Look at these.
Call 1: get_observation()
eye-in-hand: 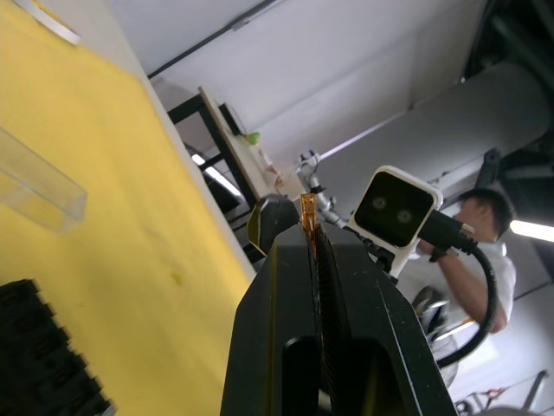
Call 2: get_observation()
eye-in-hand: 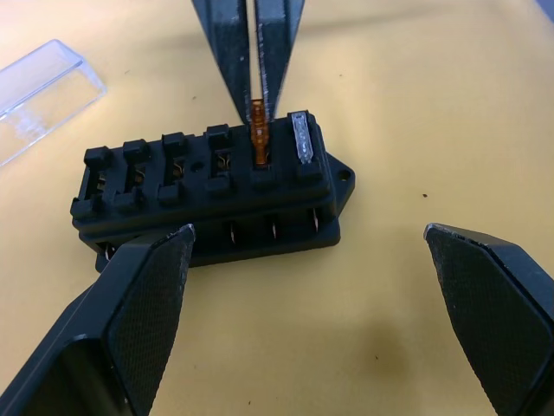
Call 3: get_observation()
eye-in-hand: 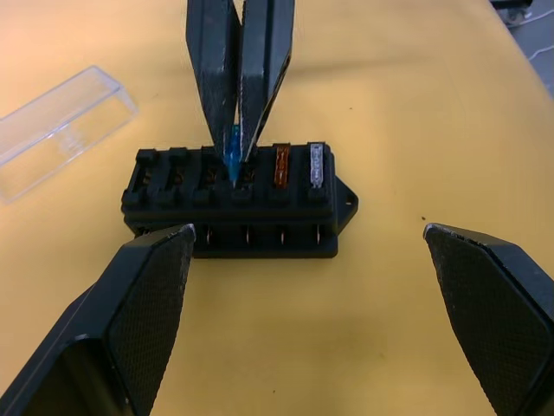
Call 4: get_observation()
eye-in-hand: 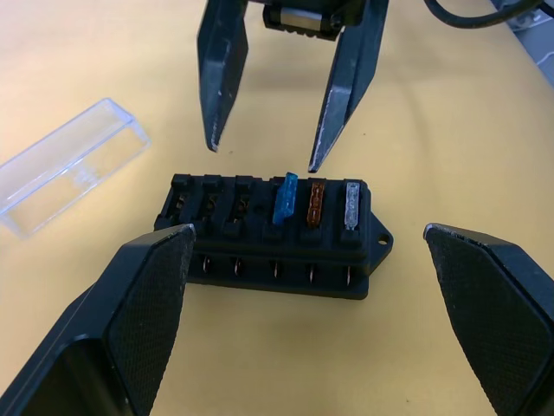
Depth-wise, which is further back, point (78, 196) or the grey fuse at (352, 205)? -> point (78, 196)
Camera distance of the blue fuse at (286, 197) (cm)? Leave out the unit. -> 13.2
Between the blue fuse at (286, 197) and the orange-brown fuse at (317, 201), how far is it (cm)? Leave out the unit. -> 1.2
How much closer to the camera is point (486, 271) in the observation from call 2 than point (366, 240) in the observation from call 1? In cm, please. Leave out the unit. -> 16.4
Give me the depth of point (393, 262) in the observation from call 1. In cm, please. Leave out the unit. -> 22.4
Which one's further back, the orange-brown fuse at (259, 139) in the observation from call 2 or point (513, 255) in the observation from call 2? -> orange-brown fuse at (259, 139) in the observation from call 2
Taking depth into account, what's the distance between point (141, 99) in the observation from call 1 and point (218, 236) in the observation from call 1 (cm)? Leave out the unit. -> 28.7
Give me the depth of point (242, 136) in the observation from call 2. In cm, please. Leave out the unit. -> 12.0
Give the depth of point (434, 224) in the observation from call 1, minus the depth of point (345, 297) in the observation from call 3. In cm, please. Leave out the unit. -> 8.0
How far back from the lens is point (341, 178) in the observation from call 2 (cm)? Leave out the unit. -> 13.5
